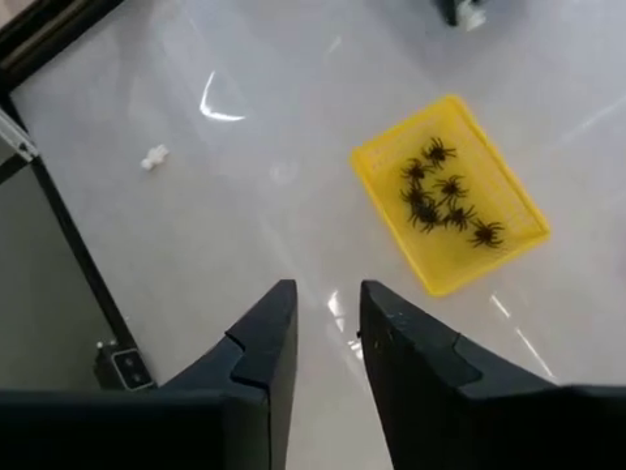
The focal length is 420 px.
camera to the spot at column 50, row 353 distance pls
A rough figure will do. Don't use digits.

One hundred centimetres.

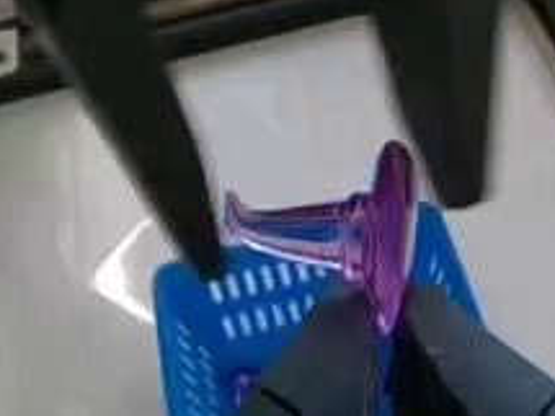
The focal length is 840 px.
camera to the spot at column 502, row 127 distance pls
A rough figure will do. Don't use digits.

Forty-two centimetres.

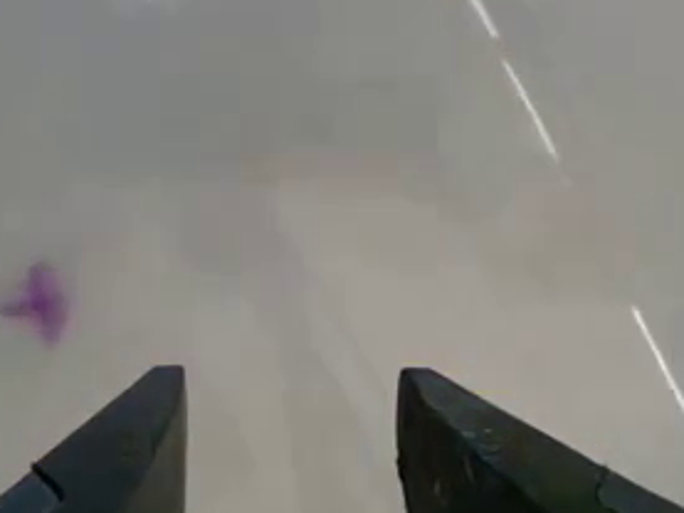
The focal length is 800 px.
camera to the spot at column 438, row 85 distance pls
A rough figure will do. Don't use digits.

Twenty-two centimetres.

